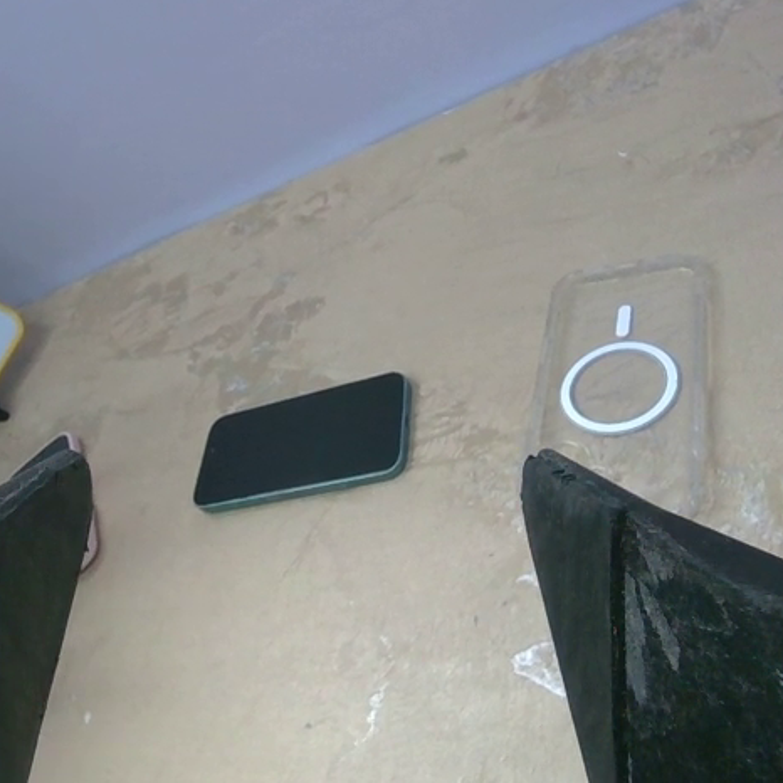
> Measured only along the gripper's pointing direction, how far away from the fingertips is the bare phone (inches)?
around 6.7 inches
